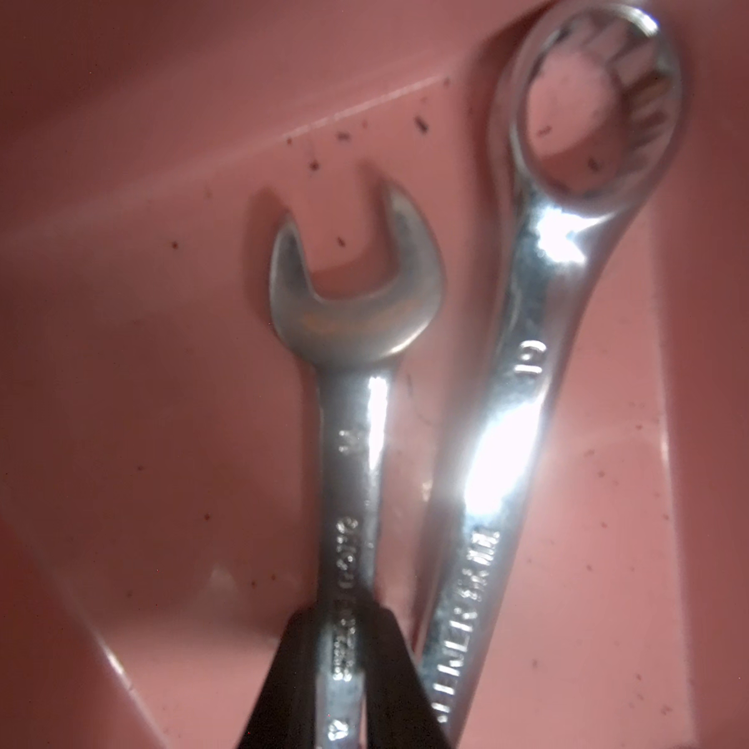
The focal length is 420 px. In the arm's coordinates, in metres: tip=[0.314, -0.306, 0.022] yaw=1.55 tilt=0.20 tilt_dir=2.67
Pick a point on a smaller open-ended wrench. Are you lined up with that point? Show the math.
Smaller open-ended wrench: at (350, 336)
Spot straight below the gripper: (347, 614)
Offset right in the picture: about 0.001 m
Offset up in the picture: about 0.061 m
Picture right, in the arm's axes = (cos(yaw), sin(yaw)) = (cos(1.55), sin(1.55)) = (0.021, 1.000)
Picture up, in the arm's axes = (-sin(yaw), cos(yaw)) = (-1.000, 0.021)
Move = offset right * picture right + offset up * picture up = 0.001 * (0.021, 1.000) + 0.061 * (-1.000, 0.021) = (-0.061, 0.002) m
Goal = tip + move = (0.314, -0.306) + (-0.061, 0.002) = (0.253, -0.304) m
Distance to move = sqrt((-0.061)^2 + 0.002^2) = 0.061 m
Lined up (within 0.02 m)? 0.061 >= 0.02, so no
